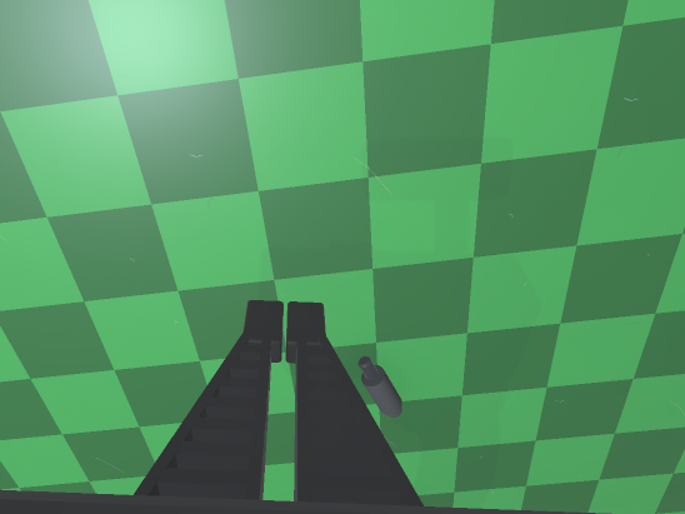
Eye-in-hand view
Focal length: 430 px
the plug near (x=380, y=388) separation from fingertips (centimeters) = 17.0
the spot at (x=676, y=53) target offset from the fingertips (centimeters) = right 16.4; up 4.5; forward 11.1
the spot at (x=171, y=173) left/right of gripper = left
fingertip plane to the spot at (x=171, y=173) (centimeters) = 10.1
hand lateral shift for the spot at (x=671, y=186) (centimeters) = right 18.7
